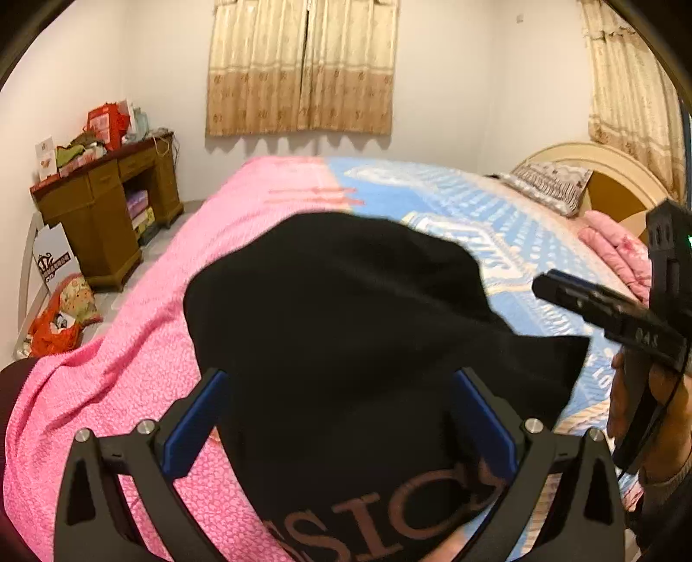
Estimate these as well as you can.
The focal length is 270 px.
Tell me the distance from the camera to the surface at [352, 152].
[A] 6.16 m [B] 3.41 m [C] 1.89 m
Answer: [C]
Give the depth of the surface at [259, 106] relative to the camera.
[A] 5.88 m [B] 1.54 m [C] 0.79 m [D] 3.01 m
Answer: [B]
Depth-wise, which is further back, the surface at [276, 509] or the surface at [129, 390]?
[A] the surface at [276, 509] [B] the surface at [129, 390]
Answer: [B]
